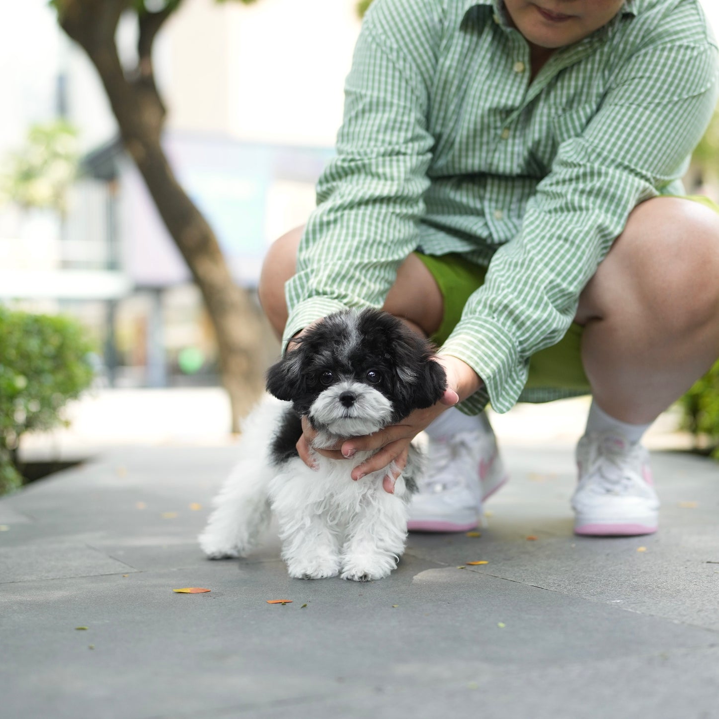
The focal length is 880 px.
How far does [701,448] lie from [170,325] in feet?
87.3

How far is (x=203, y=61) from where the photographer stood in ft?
98.3

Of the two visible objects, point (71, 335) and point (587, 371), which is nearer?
point (587, 371)

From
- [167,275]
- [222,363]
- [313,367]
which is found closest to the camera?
[313,367]

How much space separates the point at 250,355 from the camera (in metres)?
8.61

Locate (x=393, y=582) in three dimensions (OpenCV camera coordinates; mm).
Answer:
(94, 614, 2418)

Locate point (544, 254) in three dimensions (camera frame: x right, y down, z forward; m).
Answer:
(0.57, -0.32, 2.71)

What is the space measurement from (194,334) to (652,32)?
29.5m

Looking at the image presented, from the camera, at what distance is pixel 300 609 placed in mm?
2119

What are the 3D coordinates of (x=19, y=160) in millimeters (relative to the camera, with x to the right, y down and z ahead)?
(-15860, -9283, 40967)

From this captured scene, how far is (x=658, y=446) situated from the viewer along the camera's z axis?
21.7 feet

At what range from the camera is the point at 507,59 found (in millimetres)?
3018

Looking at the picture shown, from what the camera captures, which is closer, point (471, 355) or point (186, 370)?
point (471, 355)

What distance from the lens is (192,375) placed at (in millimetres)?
31373

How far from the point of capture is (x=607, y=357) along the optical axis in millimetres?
2949

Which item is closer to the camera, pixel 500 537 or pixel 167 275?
pixel 500 537

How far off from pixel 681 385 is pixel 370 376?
127cm

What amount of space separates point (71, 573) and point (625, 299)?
6.33 ft

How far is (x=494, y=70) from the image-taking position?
3026 millimetres

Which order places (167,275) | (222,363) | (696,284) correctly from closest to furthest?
(696,284), (222,363), (167,275)

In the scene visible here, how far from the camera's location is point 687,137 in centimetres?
300

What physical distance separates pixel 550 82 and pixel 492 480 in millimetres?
1479

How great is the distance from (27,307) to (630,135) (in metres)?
5.46
